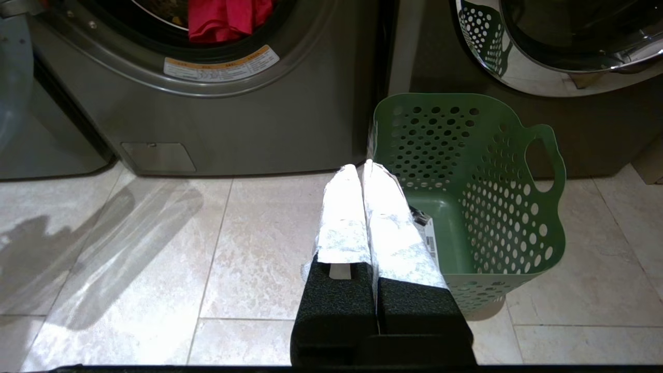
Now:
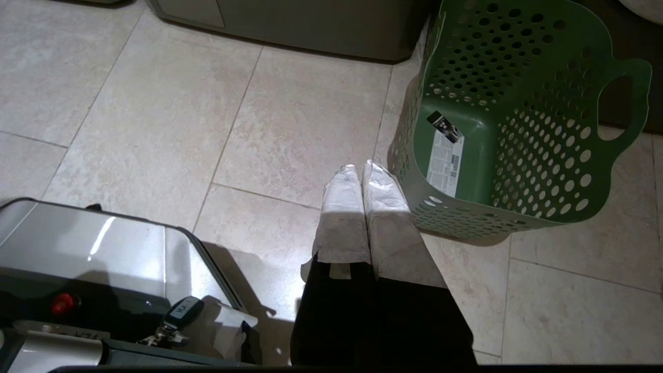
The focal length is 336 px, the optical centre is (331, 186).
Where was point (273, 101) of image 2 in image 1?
[249, 225]
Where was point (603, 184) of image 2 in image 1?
[557, 229]
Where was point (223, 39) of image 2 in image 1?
[196, 180]
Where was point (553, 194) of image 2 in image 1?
[523, 249]
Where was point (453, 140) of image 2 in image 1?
[423, 223]
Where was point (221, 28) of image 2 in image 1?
[193, 172]
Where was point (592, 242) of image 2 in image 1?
[585, 288]
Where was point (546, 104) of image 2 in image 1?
[490, 174]
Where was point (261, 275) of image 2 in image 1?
out of view
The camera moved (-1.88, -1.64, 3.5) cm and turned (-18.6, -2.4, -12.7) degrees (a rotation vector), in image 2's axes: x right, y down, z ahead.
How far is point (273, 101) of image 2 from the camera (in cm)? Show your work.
Match in image 1: (249, 225)
Lens distortion: small
Without the rotation = (249, 225) rotated by (18.6, 2.4, 12.7) degrees = (268, 98)
Shift in x = 268 − 273 = -5 px, too small to triangulate
Estimated depth ≈ 81.4 cm
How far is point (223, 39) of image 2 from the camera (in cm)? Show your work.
Match in image 1: (196, 180)
Lens distortion: small
Without the rotation = (196, 180) rotated by (18.6, 2.4, 12.7) degrees = (220, 37)
Shift in x = 220 − 223 = -3 px, too small to triangulate
Estimated depth ≈ 86.5 cm
